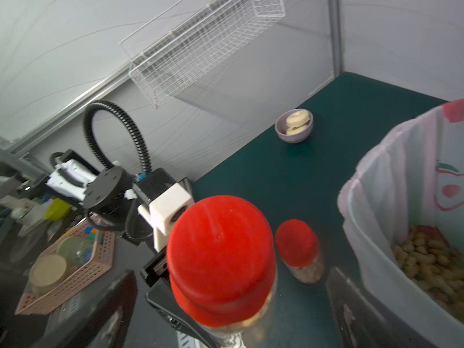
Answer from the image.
If this image were projected onto a see-through screen, is the bagged bin located at 427,179 on the left or right for viewers behind the screen?
left

If you push the bagged bin located at 427,179 toward the centre of the photo, on which side of it are you, right or left?
right

